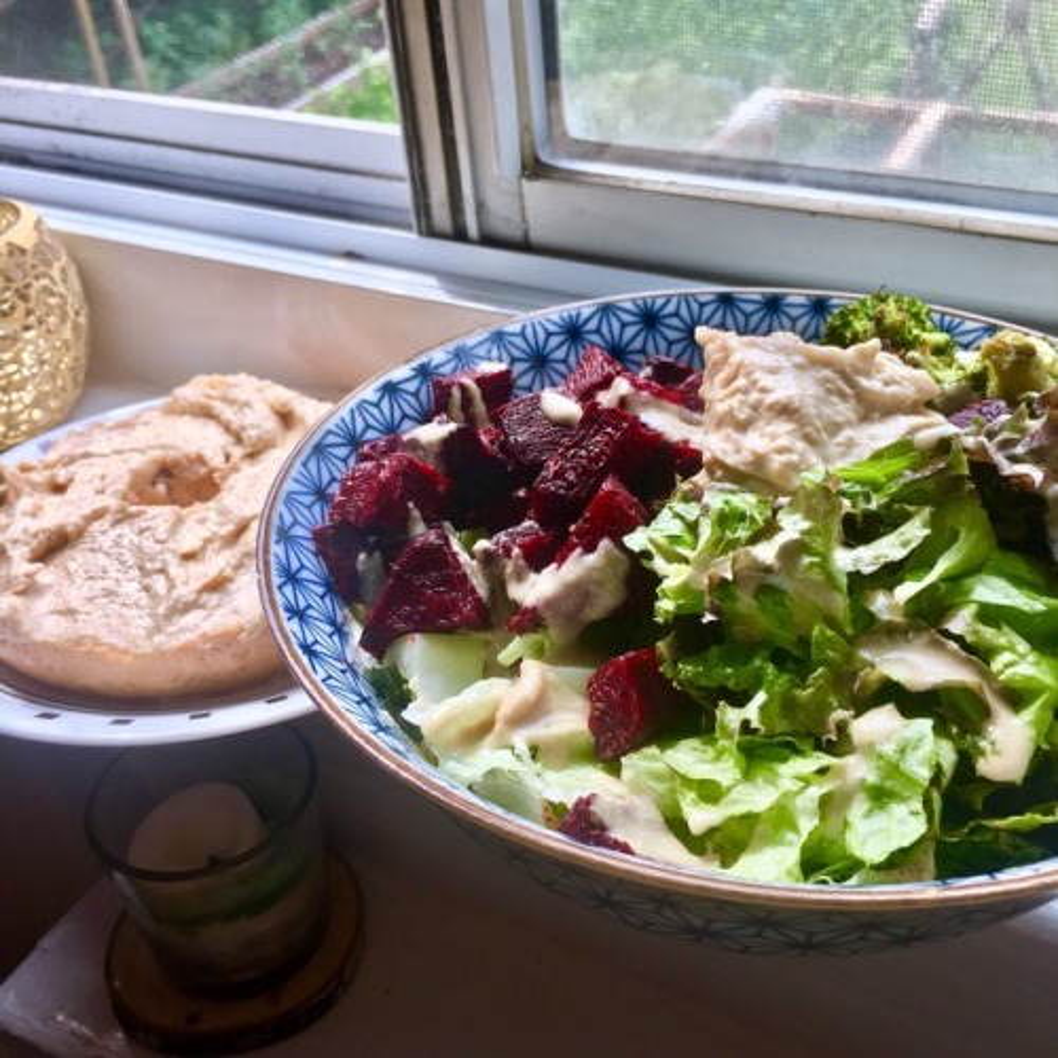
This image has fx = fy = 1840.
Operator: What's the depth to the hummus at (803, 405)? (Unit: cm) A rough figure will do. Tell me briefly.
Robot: The z-distance from the camera to the hummus at (803, 405) is 39 cm.
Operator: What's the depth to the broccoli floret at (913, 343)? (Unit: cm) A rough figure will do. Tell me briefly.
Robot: The z-distance from the camera to the broccoli floret at (913, 343) is 43 cm.
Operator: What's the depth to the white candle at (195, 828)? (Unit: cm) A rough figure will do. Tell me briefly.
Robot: The z-distance from the camera to the white candle at (195, 828) is 53 cm.
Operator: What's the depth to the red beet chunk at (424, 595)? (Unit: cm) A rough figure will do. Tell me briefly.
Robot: The z-distance from the camera to the red beet chunk at (424, 595) is 41 cm.
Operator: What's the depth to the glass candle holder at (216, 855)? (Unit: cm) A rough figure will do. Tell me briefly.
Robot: The z-distance from the camera to the glass candle holder at (216, 855) is 53 cm.
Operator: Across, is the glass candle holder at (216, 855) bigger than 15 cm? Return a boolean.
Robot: false
